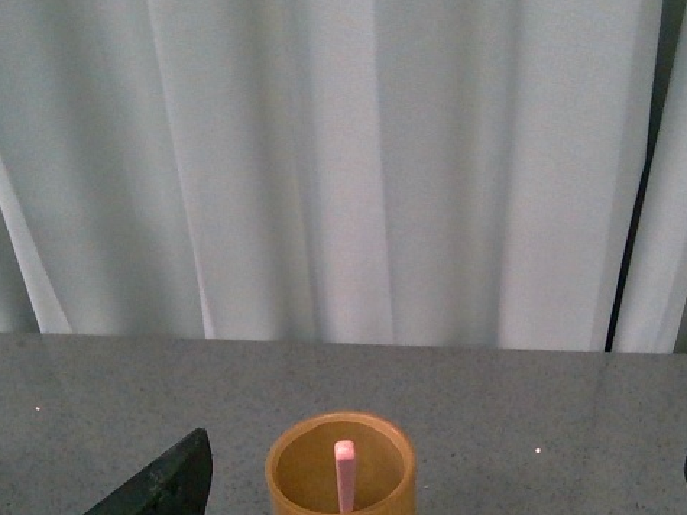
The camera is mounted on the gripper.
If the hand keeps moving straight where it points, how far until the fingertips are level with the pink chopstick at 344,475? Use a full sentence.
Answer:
The approach-axis offset between the TCP and the pink chopstick at 344,475 is 87 mm.
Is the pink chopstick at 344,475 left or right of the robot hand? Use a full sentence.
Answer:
Compared with the jaws, the pink chopstick at 344,475 is off to the left.
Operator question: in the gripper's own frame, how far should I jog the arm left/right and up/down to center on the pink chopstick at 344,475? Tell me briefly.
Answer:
You'd move 26 mm left and 96 mm down.
